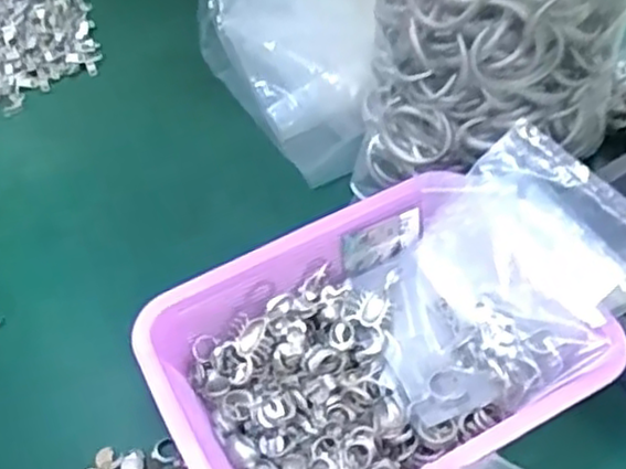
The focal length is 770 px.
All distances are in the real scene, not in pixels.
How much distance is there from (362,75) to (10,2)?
16.71 inches

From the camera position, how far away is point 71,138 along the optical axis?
2.566 feet

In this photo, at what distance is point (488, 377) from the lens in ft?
1.837

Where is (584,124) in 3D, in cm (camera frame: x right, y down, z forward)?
(23.6, -9.6, 67.7)

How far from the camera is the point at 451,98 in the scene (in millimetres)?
632

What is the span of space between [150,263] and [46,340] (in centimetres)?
10.9

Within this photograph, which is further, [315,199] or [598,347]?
[315,199]

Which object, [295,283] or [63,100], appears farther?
[63,100]

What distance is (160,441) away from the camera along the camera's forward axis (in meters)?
0.575

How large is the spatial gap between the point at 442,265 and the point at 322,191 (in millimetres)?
161

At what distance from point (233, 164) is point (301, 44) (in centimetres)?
16.2

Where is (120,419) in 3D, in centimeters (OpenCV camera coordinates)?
(-14.6, 14.1, 58.3)

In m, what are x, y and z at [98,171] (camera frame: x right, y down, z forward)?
(-0.207, -0.061, 0.744)

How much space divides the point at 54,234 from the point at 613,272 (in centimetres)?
47.3

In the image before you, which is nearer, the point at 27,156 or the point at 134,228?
the point at 134,228

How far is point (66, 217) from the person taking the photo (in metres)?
0.706

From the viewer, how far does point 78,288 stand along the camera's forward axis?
2.211ft

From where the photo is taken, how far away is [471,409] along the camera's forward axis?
1.812 feet

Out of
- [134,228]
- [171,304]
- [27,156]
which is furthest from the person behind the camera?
[27,156]

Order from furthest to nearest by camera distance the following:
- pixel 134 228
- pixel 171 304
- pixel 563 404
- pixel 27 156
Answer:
pixel 27 156 > pixel 134 228 > pixel 171 304 > pixel 563 404

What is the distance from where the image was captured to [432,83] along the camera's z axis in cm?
63.3

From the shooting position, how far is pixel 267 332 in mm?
576

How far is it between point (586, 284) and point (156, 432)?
1.097 feet
